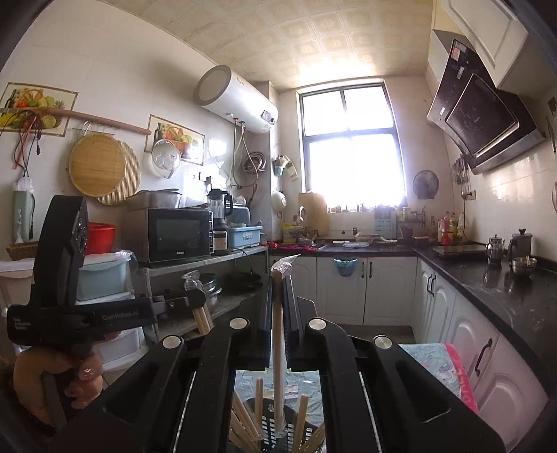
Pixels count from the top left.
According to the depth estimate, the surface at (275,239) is 2.23 m from the camera.
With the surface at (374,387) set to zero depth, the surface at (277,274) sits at 0.07 m.
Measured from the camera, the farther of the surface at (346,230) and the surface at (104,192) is the surface at (346,230).
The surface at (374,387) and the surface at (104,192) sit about 1.32 m from each other.
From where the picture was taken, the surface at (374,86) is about 2.02 m away.
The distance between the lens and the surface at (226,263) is 1.94 m.
